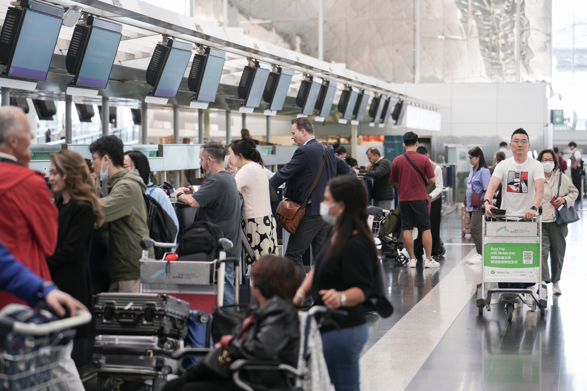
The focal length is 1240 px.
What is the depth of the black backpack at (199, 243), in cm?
749.6
